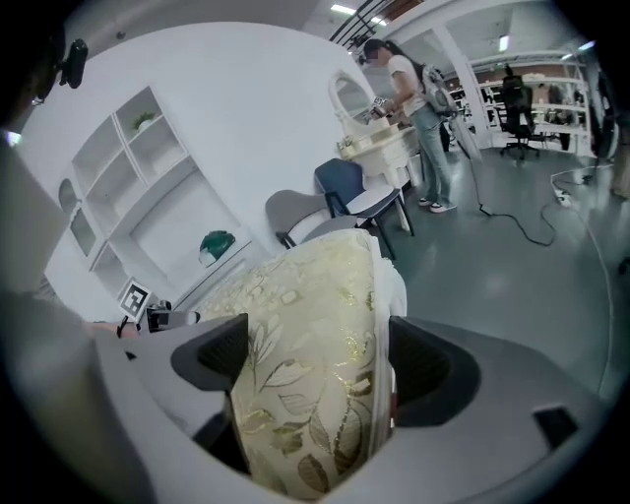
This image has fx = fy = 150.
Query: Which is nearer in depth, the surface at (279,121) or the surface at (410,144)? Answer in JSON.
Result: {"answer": "surface at (279,121)"}
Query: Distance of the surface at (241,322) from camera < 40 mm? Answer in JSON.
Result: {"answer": false}
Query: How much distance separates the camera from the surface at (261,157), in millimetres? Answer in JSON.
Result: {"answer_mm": 1015}
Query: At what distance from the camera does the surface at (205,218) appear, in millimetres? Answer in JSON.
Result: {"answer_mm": 937}
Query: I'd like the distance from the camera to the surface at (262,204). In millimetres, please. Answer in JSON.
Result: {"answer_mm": 1116}
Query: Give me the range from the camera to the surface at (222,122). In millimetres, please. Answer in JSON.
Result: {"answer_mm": 798}
